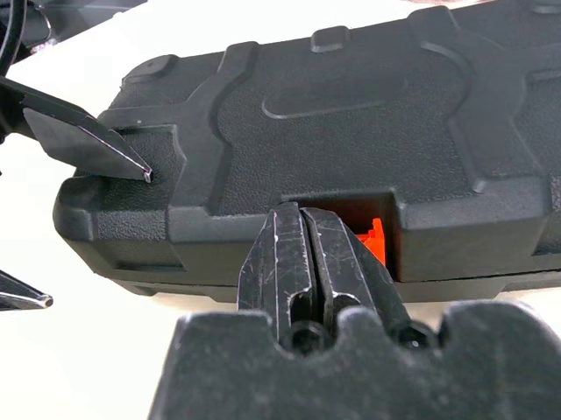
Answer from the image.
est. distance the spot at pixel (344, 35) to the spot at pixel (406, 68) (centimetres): 4.2
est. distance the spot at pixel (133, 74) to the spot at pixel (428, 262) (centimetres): 17.6
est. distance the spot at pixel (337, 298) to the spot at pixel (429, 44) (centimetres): 13.9
